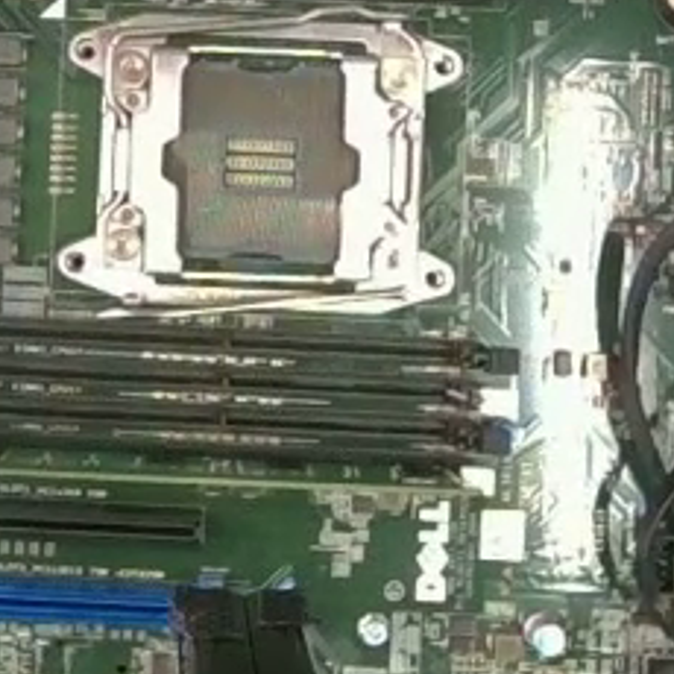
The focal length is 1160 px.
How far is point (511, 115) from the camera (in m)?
0.304
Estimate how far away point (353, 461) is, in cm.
30.2
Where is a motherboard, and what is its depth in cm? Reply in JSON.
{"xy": [153, 262], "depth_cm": 29.8}
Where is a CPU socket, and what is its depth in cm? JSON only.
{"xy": [259, 139], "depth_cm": 30.2}
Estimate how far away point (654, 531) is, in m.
0.290
